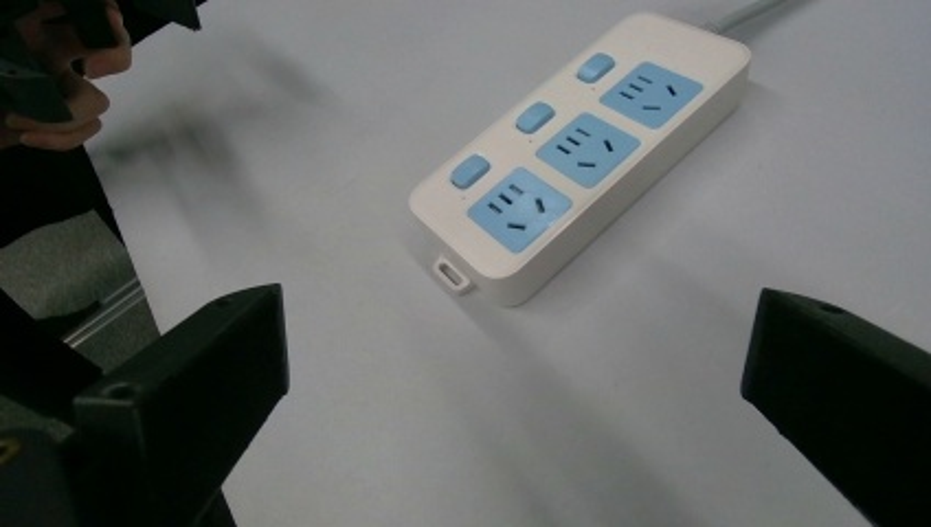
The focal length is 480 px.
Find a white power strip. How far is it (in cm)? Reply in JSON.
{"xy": [514, 203], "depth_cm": 20.7}
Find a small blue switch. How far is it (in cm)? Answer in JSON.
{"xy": [473, 167], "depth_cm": 22.0}
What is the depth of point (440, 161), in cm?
27.3
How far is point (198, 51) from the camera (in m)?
0.417
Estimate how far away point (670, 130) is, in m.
0.206
